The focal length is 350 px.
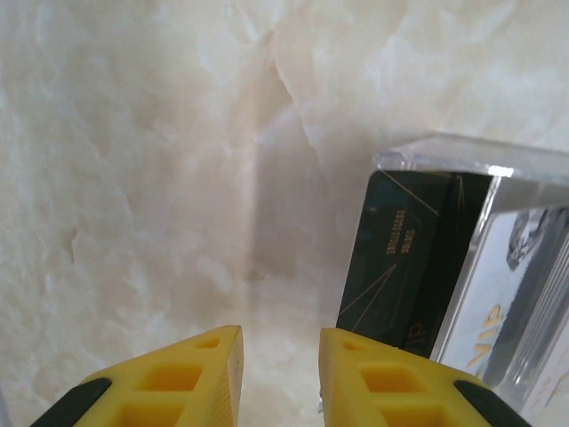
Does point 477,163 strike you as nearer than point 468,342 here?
Yes

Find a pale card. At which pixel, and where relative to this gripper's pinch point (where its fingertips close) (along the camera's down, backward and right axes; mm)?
[511, 294], offset (-7, -29, 82)

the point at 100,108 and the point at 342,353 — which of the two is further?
the point at 100,108

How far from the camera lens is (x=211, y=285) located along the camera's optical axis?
0.21m

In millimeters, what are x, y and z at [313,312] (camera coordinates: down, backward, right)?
(53, -193, 19)

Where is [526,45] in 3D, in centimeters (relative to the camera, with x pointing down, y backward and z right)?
(-6.4, -13.0, 9.3)

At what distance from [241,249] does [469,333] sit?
0.12 meters

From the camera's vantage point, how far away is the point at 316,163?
16.6cm

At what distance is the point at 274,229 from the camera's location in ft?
0.60

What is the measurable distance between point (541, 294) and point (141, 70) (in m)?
0.20

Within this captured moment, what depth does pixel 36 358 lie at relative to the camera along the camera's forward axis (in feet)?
0.92

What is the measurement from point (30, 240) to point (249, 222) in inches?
6.43

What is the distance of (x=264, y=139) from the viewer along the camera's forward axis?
6.68 inches

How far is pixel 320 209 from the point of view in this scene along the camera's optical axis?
0.17 metres

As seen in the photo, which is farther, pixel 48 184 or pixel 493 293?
pixel 48 184

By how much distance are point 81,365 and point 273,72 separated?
0.846ft

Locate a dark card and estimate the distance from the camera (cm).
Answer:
(400, 257), 11.4 cm

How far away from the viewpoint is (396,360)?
7.1 centimetres

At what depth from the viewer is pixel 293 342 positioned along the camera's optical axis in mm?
203
